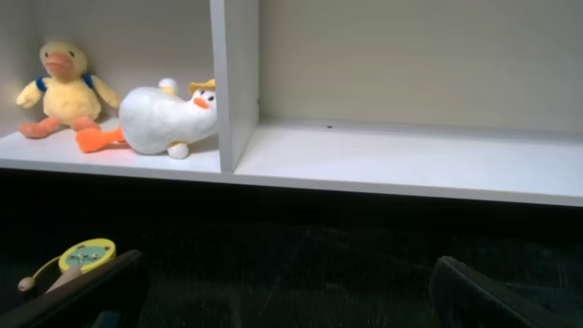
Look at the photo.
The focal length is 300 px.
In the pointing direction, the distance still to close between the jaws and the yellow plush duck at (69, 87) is 31 cm.
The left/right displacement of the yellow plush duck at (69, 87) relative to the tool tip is 29 cm left.
